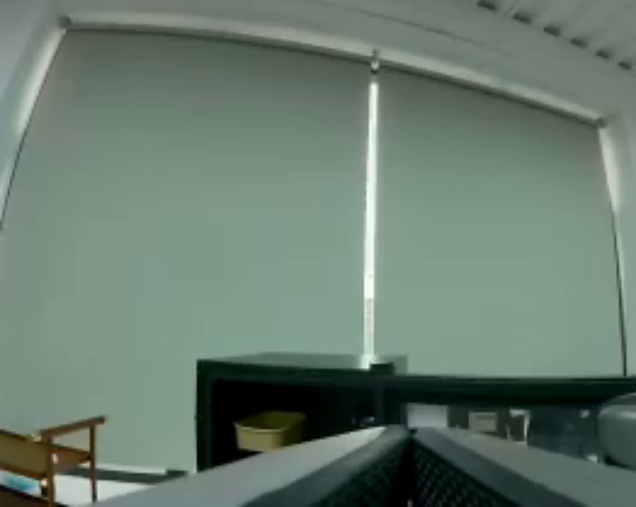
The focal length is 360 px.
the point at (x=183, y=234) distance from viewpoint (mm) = 1601
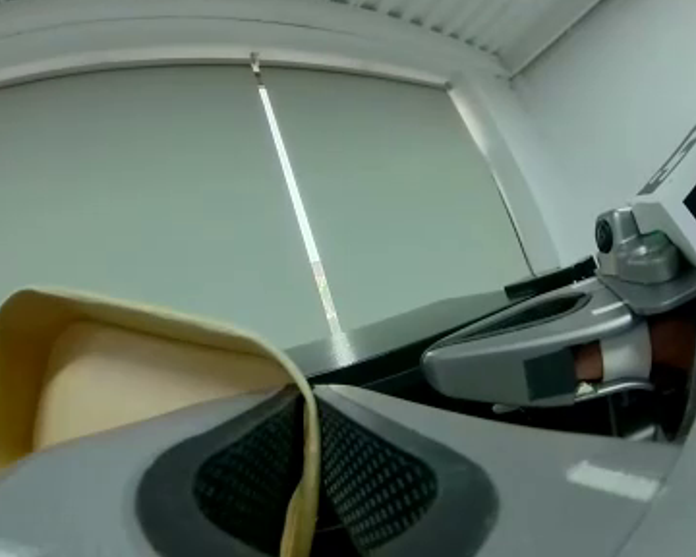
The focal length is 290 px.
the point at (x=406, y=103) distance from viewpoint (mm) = 1906
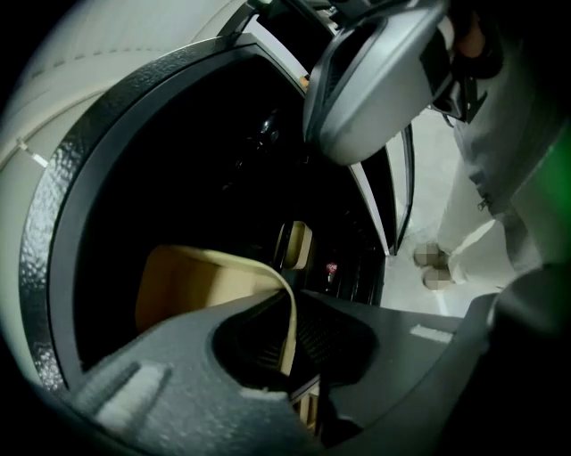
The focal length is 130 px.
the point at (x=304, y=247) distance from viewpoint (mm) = 437
